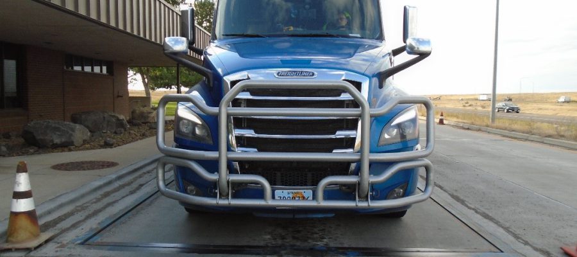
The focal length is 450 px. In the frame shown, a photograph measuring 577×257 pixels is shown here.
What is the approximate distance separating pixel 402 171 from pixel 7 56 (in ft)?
40.4

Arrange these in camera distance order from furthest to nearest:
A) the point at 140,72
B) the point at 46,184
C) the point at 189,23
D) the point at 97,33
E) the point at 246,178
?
the point at 140,72
the point at 97,33
the point at 46,184
the point at 189,23
the point at 246,178

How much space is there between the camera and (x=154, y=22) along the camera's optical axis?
13.1 meters

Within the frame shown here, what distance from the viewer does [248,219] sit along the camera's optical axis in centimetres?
528

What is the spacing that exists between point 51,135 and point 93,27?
259cm

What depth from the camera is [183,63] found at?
172 inches

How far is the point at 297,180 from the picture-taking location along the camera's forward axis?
3729mm

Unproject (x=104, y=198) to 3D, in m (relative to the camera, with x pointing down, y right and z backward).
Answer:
(0.96, -2.53, -6.19)

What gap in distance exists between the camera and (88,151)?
988 cm

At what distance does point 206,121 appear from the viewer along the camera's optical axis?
3.75m

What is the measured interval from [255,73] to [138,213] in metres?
2.69

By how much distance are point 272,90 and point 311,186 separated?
866 millimetres

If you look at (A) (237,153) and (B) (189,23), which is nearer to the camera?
(A) (237,153)

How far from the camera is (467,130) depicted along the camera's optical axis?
22328mm

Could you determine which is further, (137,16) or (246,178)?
(137,16)

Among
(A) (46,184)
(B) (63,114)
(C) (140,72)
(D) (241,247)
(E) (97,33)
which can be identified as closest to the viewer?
(D) (241,247)

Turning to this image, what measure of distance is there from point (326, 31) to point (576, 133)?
15.1 m

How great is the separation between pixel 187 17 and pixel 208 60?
111cm

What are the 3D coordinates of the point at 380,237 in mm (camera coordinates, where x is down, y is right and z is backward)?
(1141, 966, -4711)

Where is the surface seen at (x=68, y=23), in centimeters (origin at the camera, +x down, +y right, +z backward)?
(-222, -467, -951)

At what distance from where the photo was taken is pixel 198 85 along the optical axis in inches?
176

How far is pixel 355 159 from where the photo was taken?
3.49 metres

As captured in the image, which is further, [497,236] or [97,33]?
[97,33]
